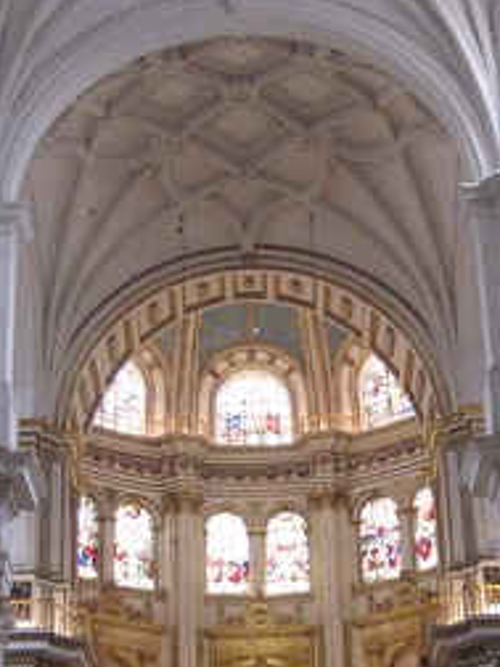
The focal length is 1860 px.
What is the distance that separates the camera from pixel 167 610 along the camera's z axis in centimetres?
3903

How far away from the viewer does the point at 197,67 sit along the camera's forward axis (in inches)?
1260

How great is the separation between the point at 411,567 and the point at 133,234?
9.49 meters

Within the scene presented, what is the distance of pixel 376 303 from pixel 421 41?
9384mm

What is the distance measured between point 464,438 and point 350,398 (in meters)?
9.04

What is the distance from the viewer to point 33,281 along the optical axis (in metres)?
32.8

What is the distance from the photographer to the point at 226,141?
34.2 metres

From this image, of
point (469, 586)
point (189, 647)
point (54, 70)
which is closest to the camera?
point (54, 70)

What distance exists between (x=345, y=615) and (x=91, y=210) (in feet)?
35.4

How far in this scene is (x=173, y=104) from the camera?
32922 mm

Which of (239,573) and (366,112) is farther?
(239,573)

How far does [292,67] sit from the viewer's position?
3200 centimetres

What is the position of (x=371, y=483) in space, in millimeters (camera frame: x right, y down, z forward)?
(2605, 3198, 39694)

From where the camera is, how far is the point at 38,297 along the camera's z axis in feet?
108

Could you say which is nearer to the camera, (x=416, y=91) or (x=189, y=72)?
(x=416, y=91)

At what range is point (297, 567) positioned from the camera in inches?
1573

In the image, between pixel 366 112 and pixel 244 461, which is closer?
pixel 366 112

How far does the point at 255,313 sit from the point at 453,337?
8.39 metres

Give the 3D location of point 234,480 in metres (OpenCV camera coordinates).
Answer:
(-0.35, 3.20, 40.38)

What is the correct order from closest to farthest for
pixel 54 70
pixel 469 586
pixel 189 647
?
pixel 54 70, pixel 469 586, pixel 189 647

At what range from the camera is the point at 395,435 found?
39.6 meters

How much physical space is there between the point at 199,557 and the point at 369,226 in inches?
353

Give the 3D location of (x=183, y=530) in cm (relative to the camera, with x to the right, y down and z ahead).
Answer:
(-141, 420, 3951)
